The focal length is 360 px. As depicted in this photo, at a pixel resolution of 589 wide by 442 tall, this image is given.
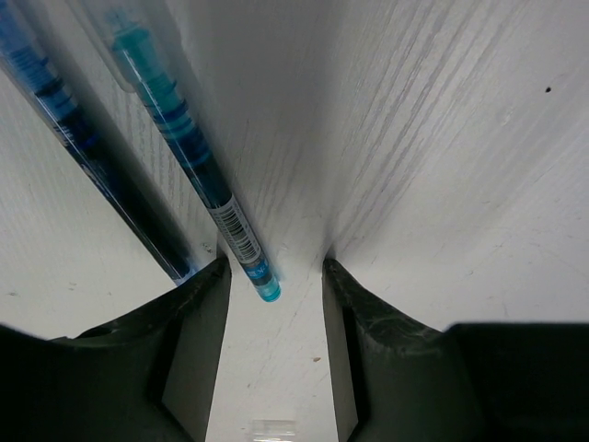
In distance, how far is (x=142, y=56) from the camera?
8.3 cm

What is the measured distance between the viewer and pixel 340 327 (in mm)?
91

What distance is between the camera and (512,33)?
0.269ft

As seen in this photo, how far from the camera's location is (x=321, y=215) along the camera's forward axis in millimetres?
127

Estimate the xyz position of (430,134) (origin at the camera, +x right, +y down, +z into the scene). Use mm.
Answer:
(41, -26, 102)

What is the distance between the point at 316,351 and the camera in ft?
0.698

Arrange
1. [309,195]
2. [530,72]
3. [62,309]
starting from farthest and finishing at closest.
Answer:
[62,309] > [309,195] > [530,72]

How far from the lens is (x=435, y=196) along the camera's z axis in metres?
0.120

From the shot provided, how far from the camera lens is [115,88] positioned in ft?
0.307

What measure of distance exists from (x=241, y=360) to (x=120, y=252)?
11.5 cm

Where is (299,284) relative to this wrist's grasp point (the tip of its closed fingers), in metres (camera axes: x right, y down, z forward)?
(0.011, 0.010, 0.011)

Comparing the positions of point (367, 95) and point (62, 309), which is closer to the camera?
point (367, 95)

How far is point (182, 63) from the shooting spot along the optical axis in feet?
0.289

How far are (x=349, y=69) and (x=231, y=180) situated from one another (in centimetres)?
4.9

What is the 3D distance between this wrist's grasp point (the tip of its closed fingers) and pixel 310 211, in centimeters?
3.4

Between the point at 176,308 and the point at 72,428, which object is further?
the point at 176,308

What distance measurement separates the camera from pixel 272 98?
95 millimetres

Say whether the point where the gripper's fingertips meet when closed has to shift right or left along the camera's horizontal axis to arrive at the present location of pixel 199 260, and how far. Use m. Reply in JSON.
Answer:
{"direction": "left", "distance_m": 0.031}

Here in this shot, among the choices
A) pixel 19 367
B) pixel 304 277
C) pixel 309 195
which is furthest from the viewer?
pixel 304 277

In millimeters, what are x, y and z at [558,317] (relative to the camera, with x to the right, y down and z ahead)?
(136, 47, 179)

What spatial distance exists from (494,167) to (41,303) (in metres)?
0.204

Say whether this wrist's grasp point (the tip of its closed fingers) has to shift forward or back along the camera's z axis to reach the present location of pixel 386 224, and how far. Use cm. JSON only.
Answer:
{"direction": "back", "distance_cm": 1.9}

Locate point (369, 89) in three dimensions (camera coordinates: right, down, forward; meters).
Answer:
(0.021, -0.035, 0.093)

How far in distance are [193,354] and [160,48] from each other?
0.256ft

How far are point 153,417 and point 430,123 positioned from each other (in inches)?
3.86

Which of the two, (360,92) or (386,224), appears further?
(386,224)

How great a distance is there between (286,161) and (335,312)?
0.155ft
